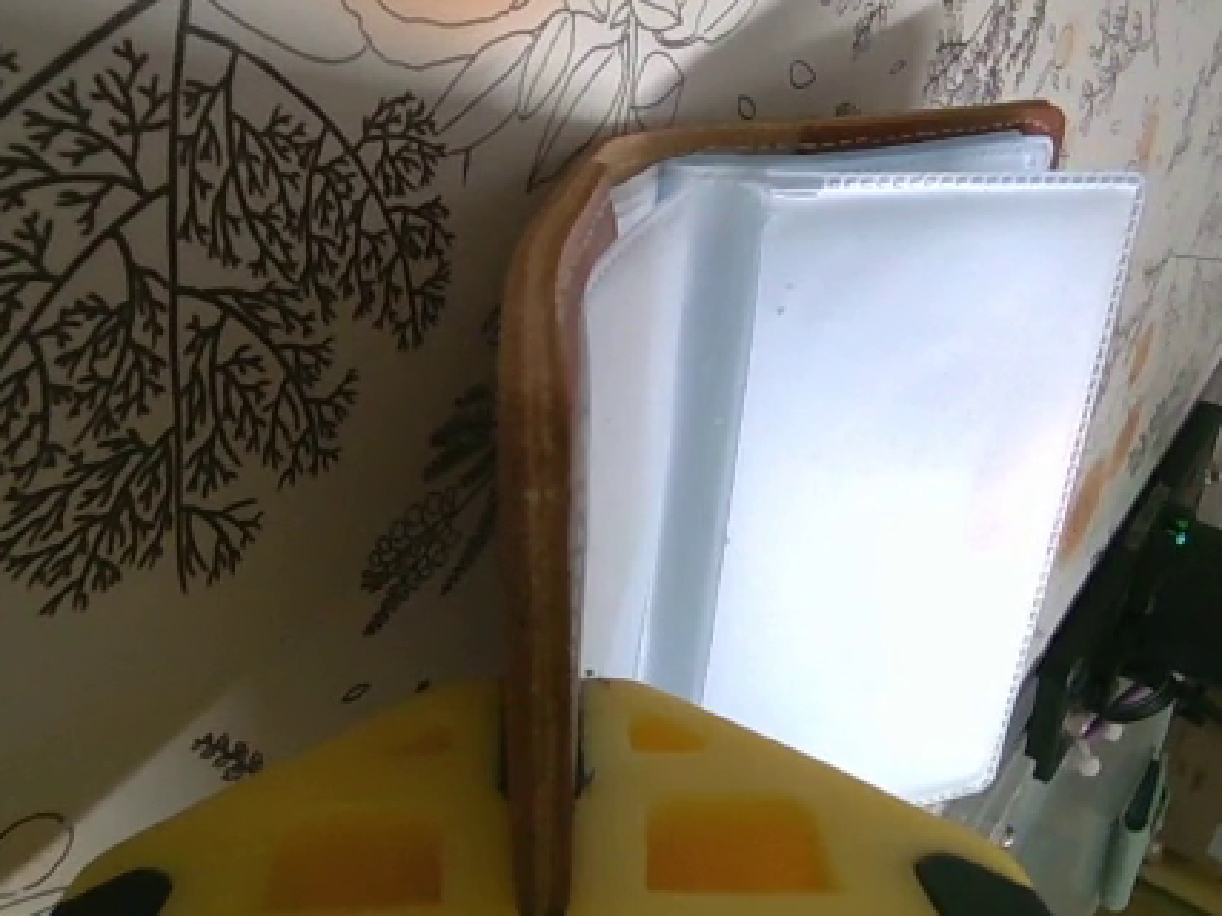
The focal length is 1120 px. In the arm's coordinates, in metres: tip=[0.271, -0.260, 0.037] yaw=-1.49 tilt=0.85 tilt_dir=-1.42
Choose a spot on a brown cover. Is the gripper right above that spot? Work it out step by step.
Brown cover: pixel (539, 442)
Where the gripper would land: (355, 622)
Offset right in the image ≈ -0.002 m
Offset up in the image ≈ 0.029 m
Image right, in the arm's axes = (cos(yaw), sin(yaw)) = (cos(-1.49), sin(-1.49)) = (0.081, -0.997)
Image up, in the arm's axes = (-sin(yaw), cos(yaw)) = (0.997, 0.081)
Move = offset right * image right + offset up * image up = -0.002 * (0.081, -0.997) + 0.029 * (0.997, 0.081) = (0.029, 0.004) m
Target = tip + move = (0.271, -0.260) + (0.029, 0.004) = (0.300, -0.256) m
Distance to move = sqrt(0.029^2 + 0.004^2) = 0.029 m
Lined up (within 0.02 m)? 0.029 >= 0.02, so no
